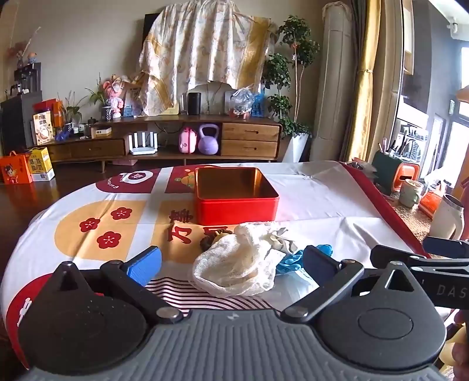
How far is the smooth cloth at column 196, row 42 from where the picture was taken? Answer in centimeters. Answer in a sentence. From the viewpoint of this photo, the smooth cloth at column 196, row 42 is 154.4 centimeters away.
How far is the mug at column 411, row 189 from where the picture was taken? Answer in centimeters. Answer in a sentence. From the viewpoint of this photo, the mug at column 411, row 189 is 58.0 centimeters away.
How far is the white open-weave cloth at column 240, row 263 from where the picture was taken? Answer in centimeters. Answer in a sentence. From the viewpoint of this photo, the white open-weave cloth at column 240, row 263 is 30.1 centimeters away.
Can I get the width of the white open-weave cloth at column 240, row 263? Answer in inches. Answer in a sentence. The breadth of the white open-weave cloth at column 240, row 263 is about 5.3 inches.
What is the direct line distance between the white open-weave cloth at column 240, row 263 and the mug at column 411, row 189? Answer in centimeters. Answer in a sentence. The estimated distance from the mug at column 411, row 189 to the white open-weave cloth at column 240, row 263 is 68.7 centimeters.
